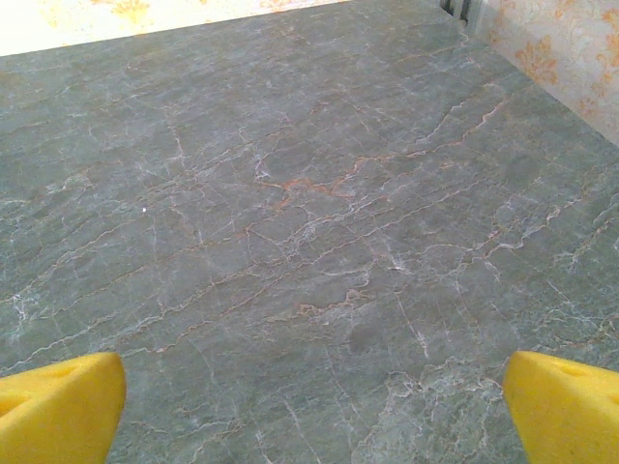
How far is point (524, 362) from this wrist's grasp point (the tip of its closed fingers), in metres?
0.05

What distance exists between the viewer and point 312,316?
0.573 feet

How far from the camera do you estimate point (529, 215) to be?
8.16 inches

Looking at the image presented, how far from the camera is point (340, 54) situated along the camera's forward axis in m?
0.33

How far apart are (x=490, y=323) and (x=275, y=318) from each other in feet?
0.32

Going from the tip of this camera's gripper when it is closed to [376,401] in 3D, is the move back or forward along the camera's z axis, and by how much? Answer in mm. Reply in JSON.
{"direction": "forward", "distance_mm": 57}

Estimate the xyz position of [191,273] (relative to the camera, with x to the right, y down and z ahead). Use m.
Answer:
(-0.062, 0.023, 0.192)

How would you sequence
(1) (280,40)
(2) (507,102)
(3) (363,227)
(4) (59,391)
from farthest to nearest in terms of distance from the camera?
(1) (280,40) → (2) (507,102) → (3) (363,227) → (4) (59,391)

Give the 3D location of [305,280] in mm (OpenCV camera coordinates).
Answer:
(-4, 26, 187)

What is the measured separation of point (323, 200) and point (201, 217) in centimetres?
7.1

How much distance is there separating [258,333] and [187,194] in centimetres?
10.4

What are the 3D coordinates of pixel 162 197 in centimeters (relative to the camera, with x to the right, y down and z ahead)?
(-9.1, -1.9, 22.8)

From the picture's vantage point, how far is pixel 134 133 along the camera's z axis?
270 mm

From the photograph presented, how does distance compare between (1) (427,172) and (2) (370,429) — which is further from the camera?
(1) (427,172)

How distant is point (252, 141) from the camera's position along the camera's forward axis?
10.19 inches

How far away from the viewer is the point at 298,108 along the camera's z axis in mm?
281

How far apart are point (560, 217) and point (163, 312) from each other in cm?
21.3

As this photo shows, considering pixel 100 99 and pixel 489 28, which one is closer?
pixel 100 99

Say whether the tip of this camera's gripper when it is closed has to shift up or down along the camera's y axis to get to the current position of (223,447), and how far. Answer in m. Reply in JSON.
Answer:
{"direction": "down", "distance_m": 0.048}

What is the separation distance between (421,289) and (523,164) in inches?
4.61

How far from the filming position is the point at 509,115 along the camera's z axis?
0.27 meters

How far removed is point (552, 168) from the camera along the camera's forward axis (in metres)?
0.23

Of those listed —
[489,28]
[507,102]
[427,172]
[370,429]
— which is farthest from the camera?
[489,28]

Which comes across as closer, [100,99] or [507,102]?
[507,102]

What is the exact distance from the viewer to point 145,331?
0.17 meters

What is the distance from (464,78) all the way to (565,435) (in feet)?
0.94

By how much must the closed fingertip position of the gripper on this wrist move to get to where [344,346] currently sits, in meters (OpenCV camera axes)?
(0.013, 0.016, 0.071)
